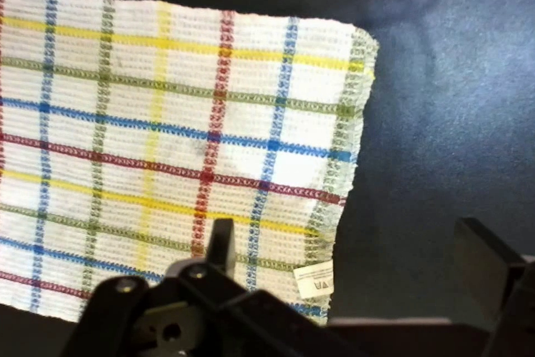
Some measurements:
| the white tag grip opening (centimetres) | 3 |
| depth to the towel (centimetres) | 30 |
| the white tag z-depth (centimetres) | 29 |
